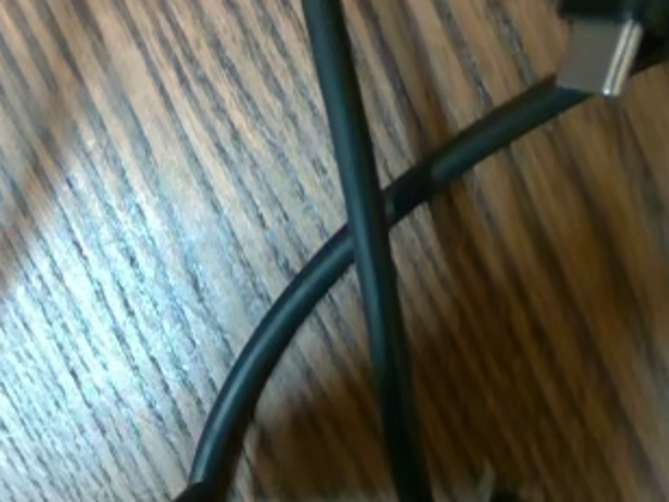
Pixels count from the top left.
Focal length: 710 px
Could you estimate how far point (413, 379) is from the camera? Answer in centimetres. Approx. 9.2cm.
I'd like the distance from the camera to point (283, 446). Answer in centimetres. Approx. 10.0cm.
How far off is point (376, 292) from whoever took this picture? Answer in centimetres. Approx. 8.4cm.
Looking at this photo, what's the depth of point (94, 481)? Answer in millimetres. Approx. 110mm.
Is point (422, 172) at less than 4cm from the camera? No.
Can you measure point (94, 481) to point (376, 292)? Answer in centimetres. Approx. 5.9cm.
